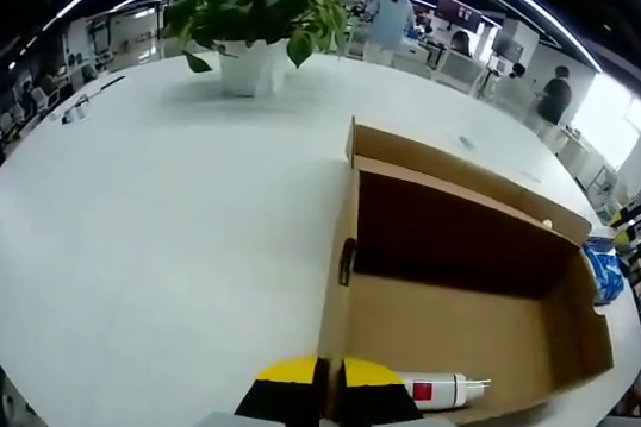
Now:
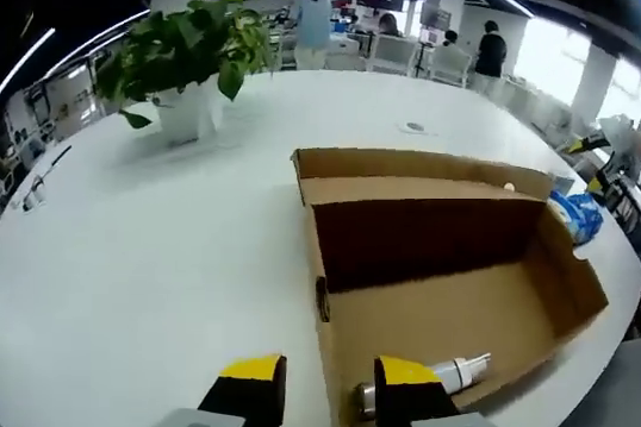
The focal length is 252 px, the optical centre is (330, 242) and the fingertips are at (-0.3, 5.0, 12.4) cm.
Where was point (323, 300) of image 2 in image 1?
[347, 260]
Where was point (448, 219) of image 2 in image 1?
[486, 230]
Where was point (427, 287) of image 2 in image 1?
[448, 294]
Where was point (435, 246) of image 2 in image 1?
[466, 256]
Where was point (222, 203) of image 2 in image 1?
[264, 160]
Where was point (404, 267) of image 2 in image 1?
[431, 267]
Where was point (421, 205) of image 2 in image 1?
[464, 207]
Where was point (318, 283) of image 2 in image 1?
[347, 244]
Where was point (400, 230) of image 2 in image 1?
[439, 226]
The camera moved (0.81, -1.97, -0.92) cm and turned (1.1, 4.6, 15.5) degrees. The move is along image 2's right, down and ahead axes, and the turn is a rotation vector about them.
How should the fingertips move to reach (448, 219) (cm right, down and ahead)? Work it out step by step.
In image 1: (486, 230)
Lens distortion: too large to triangulate
Depth: about 21.8 cm
Right of the camera: about 11.1 cm
Down from the camera: about -2.2 cm
From the fingertips = (right, down, depth) - fingertips = (11.1, -2.2, 21.8) - (-0.3, 5.0, 12.4) = (11.4, -7.2, 9.4) cm
Would the fingertips close on that exact spot? no
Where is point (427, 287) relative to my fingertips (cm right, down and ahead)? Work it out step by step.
In image 1: (448, 294)
Lens distortion: small
Corrected for the turn = (448, 294) rotated by (-1.1, -4.6, -15.5) degrees = (434, 267)
Disparity in y = 267 - 287 = -20 px
Pixels from centre = 267 - 242 = 25 px
Depth = (focal length * move down - pixels from centre * move ahead) / disparity = (252 * (-1.97) - 25 * (-0.92)) / (-20) = (-496.44 - (-23)) / (-20) = -473.44 / (-20) = 23.7 cm
Right of the camera: about 9.6 cm
Down from the camera: about 4.5 cm
From the fingertips = (right, down, depth) - fingertips = (9.6, 4.5, 23.7) - (-0.3, 5.0, 12.4) = (9.9, -0.5, 11.3) cm
Would the fingertips close on that exact spot? no
